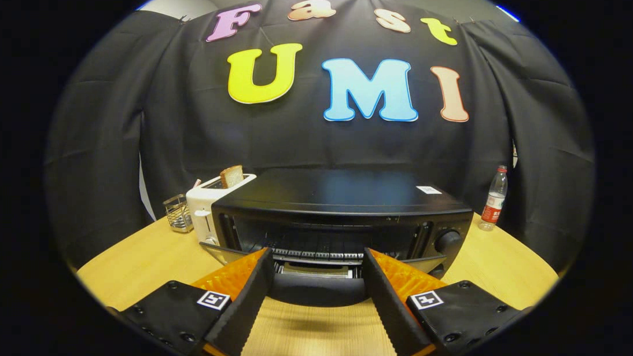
closer one? the bread at (x=231, y=176) / the spot at pixel (x=392, y=302)

the spot at pixel (x=392, y=302)

Do you think the spot at pixel (x=321, y=138) or the toaster oven at (x=339, y=219) is closer to the camera?

The toaster oven at (x=339, y=219) is nearer.

Please tell me the depth of the spot at pixel (x=435, y=84) as seen from the camera.

The camera is 58.0 cm from the spot at pixel (x=435, y=84).

